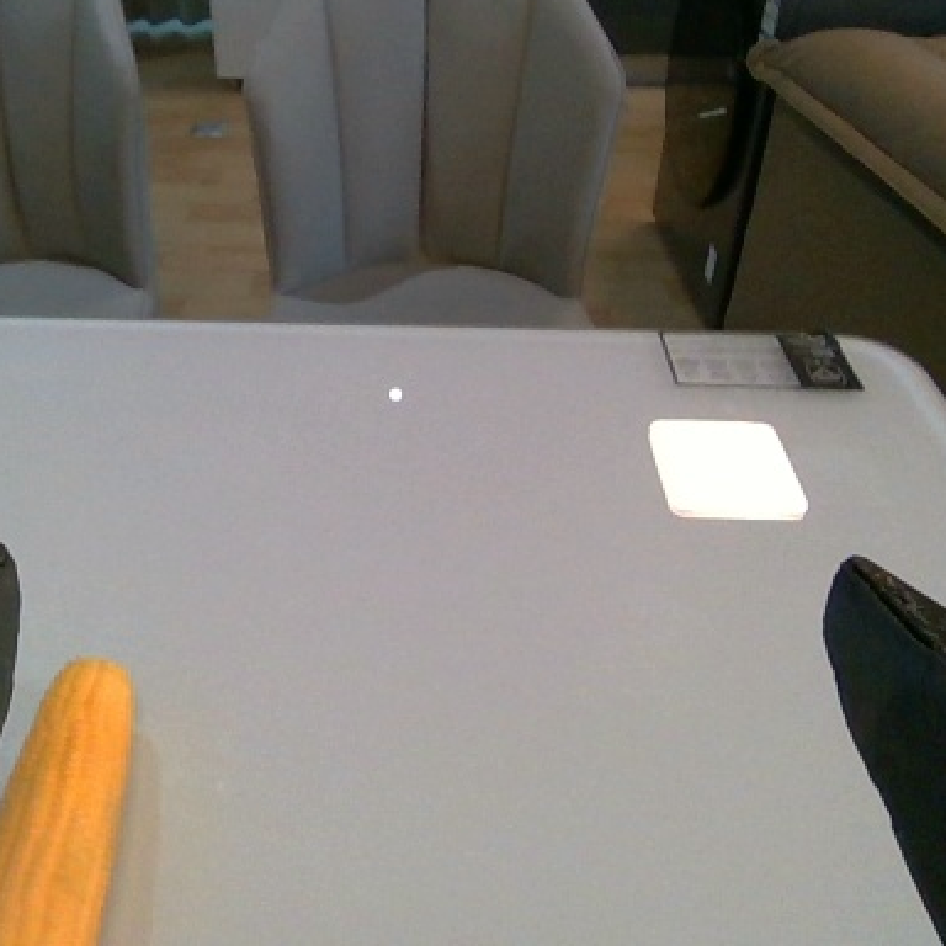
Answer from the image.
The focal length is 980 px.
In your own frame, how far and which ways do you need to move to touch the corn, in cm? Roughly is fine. 12 cm to the left / 27 cm down / 17 cm forward.
